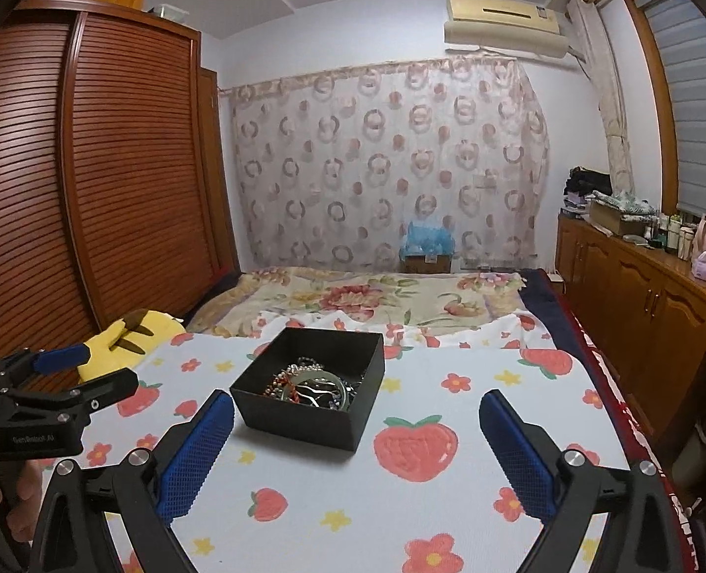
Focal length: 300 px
- Hey, which is nearer the camera, point <297, 146> or point <138, 434>? Reply in plain English.
- Comparing point <297, 146> and point <138, 434>, the smaller distance from the camera belongs to point <138, 434>.
- Hey, which is nearer the camera, point <452, 178> or point <411, 558>? Reply in plain English.
- Comparing point <452, 178> and point <411, 558>, the smaller distance from the camera belongs to point <411, 558>.
- Hey, which is nearer the camera, point <436, 478> or point <113, 185>? Reply in plain English.
- Comparing point <436, 478> and point <113, 185>, the smaller distance from the camera belongs to point <436, 478>.
- Length of the straight line joining point <138, 434> and point <297, 146> (inches)? Reply in plain English.
- distance from point <138, 434> to point <297, 146> is roughly 84.2 in
- Let me know the depth of point <440, 136>. I need it in inches. Reply in plain English.
- In this image, the depth of point <440, 136> is roughly 71.9 in.
